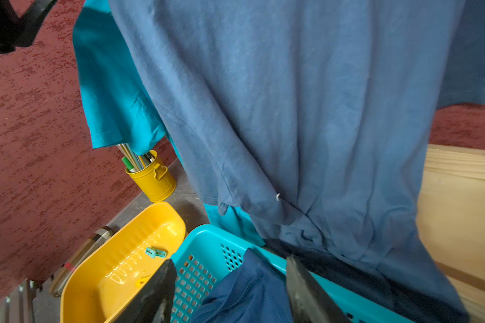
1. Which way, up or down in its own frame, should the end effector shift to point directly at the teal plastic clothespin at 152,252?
Down
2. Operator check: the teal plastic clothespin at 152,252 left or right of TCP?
Left
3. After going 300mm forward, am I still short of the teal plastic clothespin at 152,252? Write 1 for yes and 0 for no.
0
